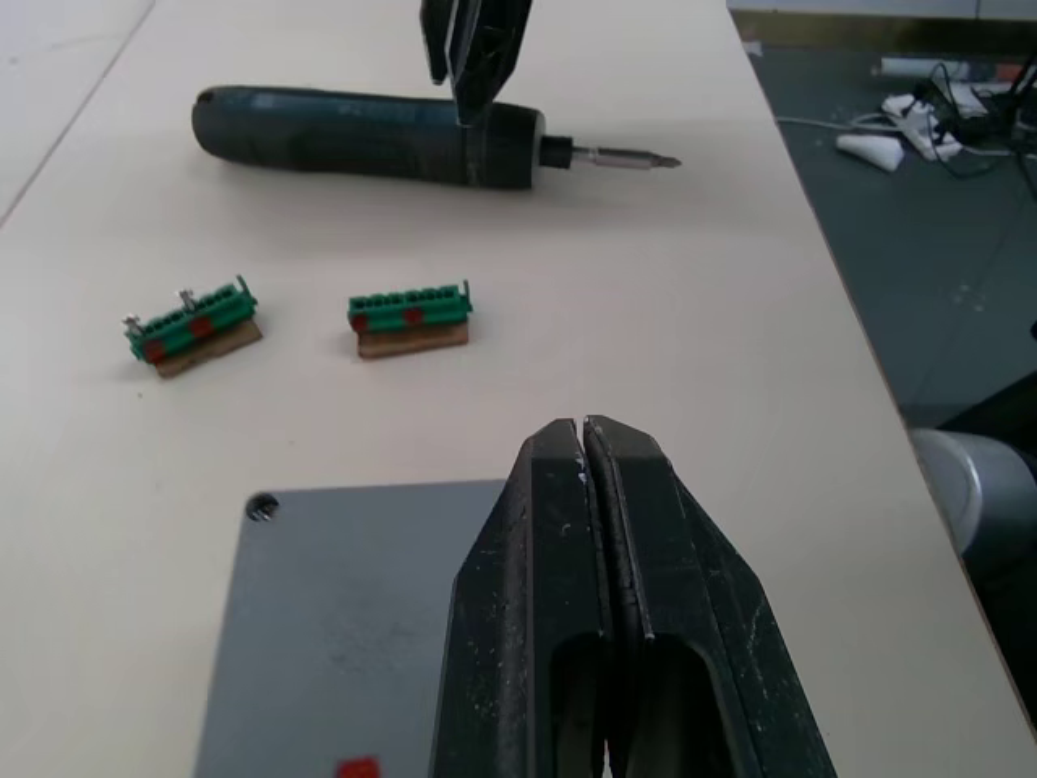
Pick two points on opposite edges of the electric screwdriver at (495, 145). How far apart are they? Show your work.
Physical span ~ 23.7 cm
Edges: (194, 120), (678, 161)
Span in the image = sqrt((678 - 194)**2 + (161 - 120)**2) = 486 px
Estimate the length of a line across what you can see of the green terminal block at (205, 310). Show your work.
Physical span ~ 4.6 cm
Edges: (131, 346), (248, 290)
Span in the image = sqrt((248 - 131)**2 + (346 - 290)**2) = 130 px
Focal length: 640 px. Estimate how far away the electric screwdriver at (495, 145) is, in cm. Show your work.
Depth = focal length * physical span / span in the image = 640 * 23.7 / 486 = 31.2 cm
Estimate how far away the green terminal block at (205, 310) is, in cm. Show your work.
Depth = focal length * physical span / span in the image = 640 * 4.6 / 130 = 22.6 cm
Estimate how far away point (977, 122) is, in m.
1.38
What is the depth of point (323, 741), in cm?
12.2
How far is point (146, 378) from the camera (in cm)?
24.1
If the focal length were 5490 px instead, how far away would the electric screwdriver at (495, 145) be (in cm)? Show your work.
Depth = focal length * physical span / span in the image = 5490 * 23.7 / 486 = 267.7 cm
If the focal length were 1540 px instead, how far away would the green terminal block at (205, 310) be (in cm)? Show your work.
Depth = focal length * physical span / span in the image = 1540 * 4.6 / 130 = 54.5 cm
